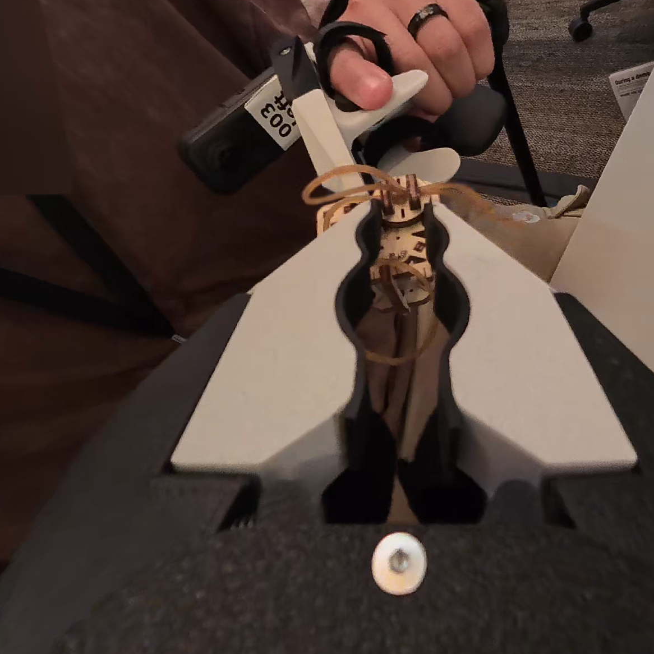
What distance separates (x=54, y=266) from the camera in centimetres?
30.8

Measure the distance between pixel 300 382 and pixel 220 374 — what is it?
1.4 cm

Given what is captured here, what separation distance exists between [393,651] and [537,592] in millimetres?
16

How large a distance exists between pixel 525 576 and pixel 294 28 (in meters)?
0.438

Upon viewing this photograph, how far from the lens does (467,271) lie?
9.6 cm

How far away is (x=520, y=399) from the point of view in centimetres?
7.1

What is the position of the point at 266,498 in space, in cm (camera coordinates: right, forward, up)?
(-0.7, 6.6, -2.1)

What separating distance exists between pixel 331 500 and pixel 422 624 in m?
0.282

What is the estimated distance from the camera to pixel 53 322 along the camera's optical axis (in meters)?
0.318

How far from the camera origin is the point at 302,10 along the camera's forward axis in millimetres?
376

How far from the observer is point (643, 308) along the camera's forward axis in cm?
27.6

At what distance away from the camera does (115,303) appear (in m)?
0.334

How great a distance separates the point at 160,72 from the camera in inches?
12.58

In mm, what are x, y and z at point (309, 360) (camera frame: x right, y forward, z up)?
(-2, 83, -5)

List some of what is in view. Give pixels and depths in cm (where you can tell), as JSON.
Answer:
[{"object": "dark ring", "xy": [425, 16]}, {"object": "brown sleeve", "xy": [132, 40], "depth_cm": 30.7}, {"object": "tan rubber band", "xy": [353, 186]}]
